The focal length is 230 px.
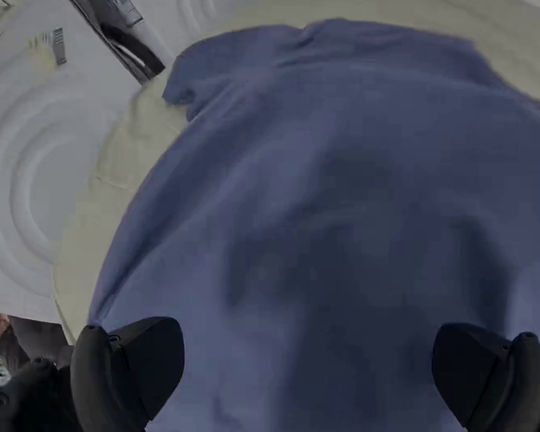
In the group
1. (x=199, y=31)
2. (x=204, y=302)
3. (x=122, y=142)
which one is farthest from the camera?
(x=199, y=31)

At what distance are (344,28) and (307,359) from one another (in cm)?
28.9

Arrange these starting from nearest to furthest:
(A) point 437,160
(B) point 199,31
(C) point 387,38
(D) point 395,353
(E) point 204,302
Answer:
1. (D) point 395,353
2. (A) point 437,160
3. (E) point 204,302
4. (C) point 387,38
5. (B) point 199,31

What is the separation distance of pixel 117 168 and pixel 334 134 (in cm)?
25.8

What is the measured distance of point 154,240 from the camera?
168 millimetres

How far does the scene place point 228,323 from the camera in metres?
0.13

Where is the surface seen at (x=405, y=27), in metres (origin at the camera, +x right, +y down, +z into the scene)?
(0.130, -0.201, 0.158)

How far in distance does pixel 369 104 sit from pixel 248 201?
104 millimetres

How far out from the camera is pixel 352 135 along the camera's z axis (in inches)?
5.25

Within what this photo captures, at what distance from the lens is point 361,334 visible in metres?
0.10

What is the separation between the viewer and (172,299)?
0.15 m

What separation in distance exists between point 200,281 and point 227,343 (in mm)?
42

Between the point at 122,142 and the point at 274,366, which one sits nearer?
the point at 274,366

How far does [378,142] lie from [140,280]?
193 mm

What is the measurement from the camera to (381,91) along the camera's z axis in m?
0.14

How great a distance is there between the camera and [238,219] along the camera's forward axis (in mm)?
144

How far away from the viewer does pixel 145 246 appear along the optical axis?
0.17 m

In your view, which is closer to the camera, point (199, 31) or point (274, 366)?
point (274, 366)

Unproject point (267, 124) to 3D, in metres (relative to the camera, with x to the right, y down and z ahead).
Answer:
(-0.003, -0.066, 0.159)

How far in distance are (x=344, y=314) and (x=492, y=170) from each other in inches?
4.99

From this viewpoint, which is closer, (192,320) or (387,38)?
(192,320)

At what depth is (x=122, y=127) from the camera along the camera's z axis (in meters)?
0.29

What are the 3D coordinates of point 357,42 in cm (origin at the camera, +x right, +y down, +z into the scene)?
(7.5, -16.5, 16.7)
